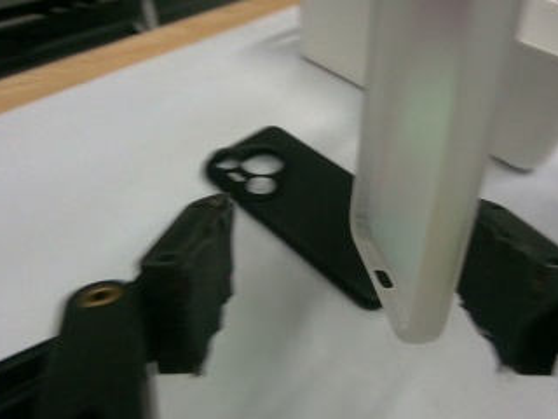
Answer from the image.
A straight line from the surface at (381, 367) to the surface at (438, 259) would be 13 centimetres long.
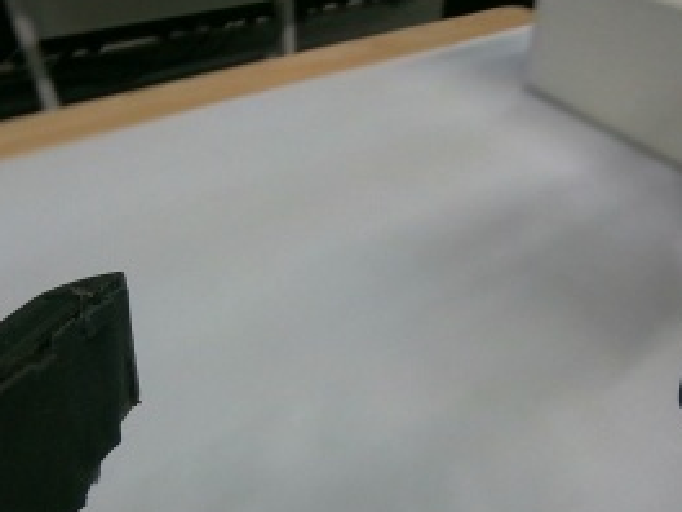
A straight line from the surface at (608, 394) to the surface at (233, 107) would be 32 centimetres long.
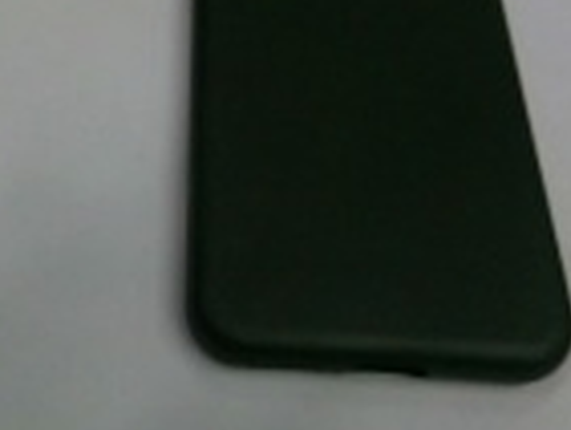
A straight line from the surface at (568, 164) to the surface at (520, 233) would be 3 centimetres long.
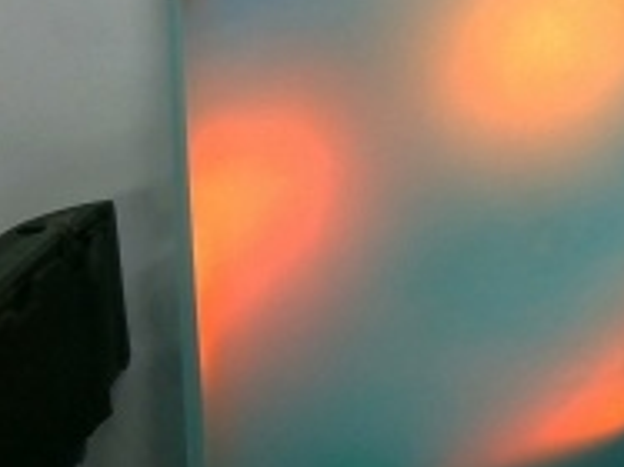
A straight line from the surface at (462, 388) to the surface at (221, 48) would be 6 centimetres long.
